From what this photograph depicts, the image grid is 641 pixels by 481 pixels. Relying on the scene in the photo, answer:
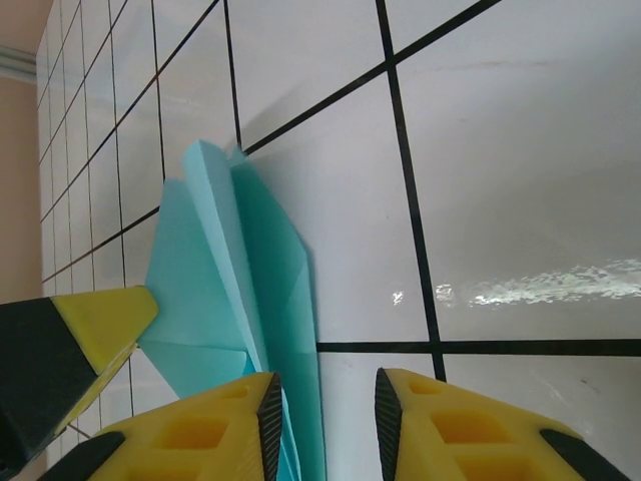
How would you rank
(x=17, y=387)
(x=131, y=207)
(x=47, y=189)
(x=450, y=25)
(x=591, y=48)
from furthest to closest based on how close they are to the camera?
(x=47, y=189)
(x=131, y=207)
(x=17, y=387)
(x=450, y=25)
(x=591, y=48)

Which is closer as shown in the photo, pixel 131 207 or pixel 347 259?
pixel 347 259

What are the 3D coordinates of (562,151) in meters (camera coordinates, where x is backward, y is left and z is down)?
(-0.102, -0.063, -0.024)

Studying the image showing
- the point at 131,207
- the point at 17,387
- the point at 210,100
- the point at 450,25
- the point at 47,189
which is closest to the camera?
the point at 450,25

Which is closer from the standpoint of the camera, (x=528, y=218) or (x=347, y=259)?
(x=528, y=218)

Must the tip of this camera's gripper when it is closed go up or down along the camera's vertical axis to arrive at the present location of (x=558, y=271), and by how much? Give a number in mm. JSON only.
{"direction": "up", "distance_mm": 28}

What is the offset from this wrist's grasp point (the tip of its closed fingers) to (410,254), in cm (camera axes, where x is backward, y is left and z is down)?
(-4.3, -2.9, -3.1)

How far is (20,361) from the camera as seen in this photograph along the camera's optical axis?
147mm

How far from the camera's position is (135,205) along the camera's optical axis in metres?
0.330

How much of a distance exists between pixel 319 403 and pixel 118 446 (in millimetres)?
116

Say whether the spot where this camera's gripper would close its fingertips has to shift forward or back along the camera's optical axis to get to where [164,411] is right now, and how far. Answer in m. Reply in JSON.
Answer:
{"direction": "back", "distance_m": 0.023}

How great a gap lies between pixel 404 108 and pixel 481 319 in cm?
7.5

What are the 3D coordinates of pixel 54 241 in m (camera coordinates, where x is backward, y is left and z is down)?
(-0.576, 0.390, -0.006)

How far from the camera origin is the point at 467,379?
0.396 feet

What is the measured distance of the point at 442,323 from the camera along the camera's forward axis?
127 mm

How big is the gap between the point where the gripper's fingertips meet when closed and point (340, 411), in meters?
0.074

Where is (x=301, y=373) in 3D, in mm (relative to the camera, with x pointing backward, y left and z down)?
(-173, 8, 56)

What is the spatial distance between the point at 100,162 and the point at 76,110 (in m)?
0.130

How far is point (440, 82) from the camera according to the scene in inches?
5.01

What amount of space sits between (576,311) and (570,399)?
23 mm

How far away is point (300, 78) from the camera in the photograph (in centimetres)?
17.7

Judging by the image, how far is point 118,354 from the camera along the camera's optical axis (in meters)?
0.167

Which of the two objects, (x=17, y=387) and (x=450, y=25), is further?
(x=17, y=387)

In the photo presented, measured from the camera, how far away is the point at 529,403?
0.108 meters

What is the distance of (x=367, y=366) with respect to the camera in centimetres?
14.9

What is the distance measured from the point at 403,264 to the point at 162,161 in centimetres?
21.9

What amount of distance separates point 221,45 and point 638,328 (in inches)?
9.11
